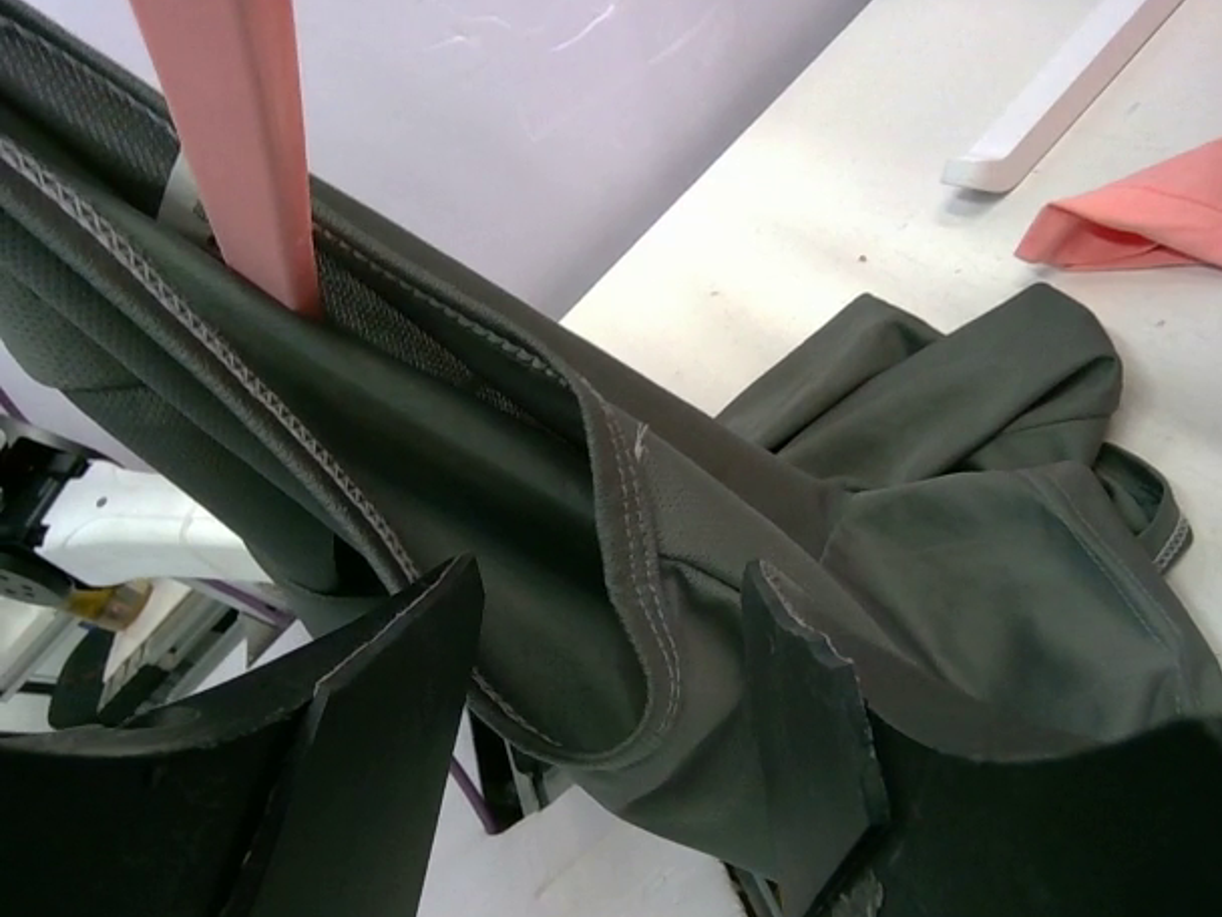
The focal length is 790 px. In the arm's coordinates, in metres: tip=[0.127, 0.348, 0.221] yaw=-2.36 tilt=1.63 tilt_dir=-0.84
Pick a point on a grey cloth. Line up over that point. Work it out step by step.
Grey cloth: at (931, 495)
Going straight down, the gripper lands at: (1000, 869)
Error right in the picture ≈ 0.031 m, after correcting for the viewing angle (in raw pixels, the point is left of the landing spot)
Error up in the picture ≈ 0.109 m
Picture right, in the arm's axes = (cos(yaw), sin(yaw)) = (cos(-2.36), sin(-2.36)) = (-0.710, -0.704)
Picture up, in the arm's axes = (-sin(yaw), cos(yaw)) = (0.704, -0.710)
Move = error right × picture right + error up × picture up = 0.031 × (-0.710, -0.704) + 0.109 × (0.704, -0.710) = (0.055, -0.099) m
New position = tip + move = (0.127, 0.348) + (0.055, -0.099) = (0.182, 0.249) m
Length of the move = √(0.055² + (-0.099)²) = 0.113 m
Lined up before moving (within 0.02 m)? 0.113 ≥ 0.02, so no
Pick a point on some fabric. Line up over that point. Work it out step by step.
Fabric: at (1212, 204)
Going straight down, the gripper lands at: (1000, 869)
Error right in the picture ≈ 0.170 m
Error up in the picture ≈ 0.221 m
Picture right, in the arm's axes = (cos(yaw), sin(yaw)) = (cos(-2.36), sin(-2.36)) = (-0.710, -0.704)
Picture up, in the arm's axes = (-sin(yaw), cos(yaw)) = (0.704, -0.710)
Move = error right × picture right + error up × picture up = 0.170 × (-0.710, -0.704) + 0.221 × (0.704, -0.710) = (0.035, -0.277) m
New position = tip + move = (0.127, 0.348) + (0.035, -0.277) = (0.162, 0.071) m
Length of the move = √(0.035² + (-0.277)²) = 0.279 m
Lined up before moving (within 0.02 m)? 0.279 ≥ 0.02, so no
